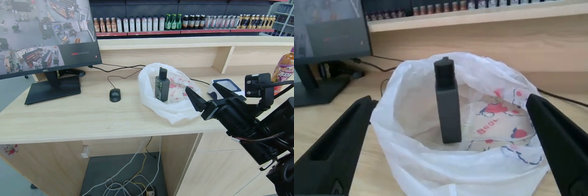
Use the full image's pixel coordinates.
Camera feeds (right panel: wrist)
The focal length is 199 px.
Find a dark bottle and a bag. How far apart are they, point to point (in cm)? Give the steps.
Dark bottle: pixel (448, 106), depth ~ 31.2 cm
Bag: pixel (424, 176), depth ~ 24.9 cm
Offset in the image plane ~ 9.5 cm
Depth offset = 31.2 - 24.9 = 6.3 cm
Straight-line distance = sqrt(offset in the image plane**2 + depth offset**2) = sqrt(9.5**2 + 6.3**2) = 11.4 cm
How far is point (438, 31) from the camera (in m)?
0.594
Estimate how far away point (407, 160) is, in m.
0.258
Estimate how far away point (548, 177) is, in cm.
26.3
